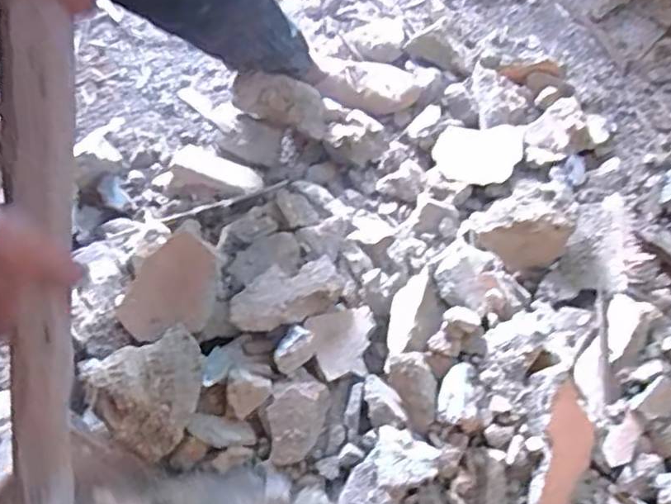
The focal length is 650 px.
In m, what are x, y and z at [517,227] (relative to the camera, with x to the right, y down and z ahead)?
(0.263, -0.035, 0.911)

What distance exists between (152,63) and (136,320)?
0.741m

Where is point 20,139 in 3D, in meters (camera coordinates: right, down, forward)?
(-0.239, -0.087, 0.531)

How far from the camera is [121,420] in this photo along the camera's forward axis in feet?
2.378

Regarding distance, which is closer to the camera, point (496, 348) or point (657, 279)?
point (496, 348)

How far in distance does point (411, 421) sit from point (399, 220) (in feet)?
1.390

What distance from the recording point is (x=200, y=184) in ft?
3.502

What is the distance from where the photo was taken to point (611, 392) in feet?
2.510

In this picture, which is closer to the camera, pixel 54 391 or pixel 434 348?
pixel 54 391

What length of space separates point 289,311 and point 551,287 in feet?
1.309

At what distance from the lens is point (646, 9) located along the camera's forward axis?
123.6cm

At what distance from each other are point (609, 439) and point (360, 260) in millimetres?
380

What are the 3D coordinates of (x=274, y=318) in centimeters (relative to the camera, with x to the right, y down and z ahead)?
(-6.7, 7.5, 75.7)

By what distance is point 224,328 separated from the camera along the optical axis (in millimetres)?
802

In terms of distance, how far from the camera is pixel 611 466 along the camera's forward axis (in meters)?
0.735

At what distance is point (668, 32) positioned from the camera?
1.220m

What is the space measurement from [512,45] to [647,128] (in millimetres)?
292

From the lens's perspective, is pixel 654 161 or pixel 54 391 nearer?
pixel 54 391

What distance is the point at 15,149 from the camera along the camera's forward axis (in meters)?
0.534

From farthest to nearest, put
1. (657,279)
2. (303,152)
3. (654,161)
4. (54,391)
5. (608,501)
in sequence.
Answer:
(303,152)
(654,161)
(657,279)
(608,501)
(54,391)

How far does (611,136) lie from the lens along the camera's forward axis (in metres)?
1.095

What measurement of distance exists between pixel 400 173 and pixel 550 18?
50.9 cm

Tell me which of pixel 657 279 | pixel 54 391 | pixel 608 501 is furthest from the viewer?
pixel 657 279
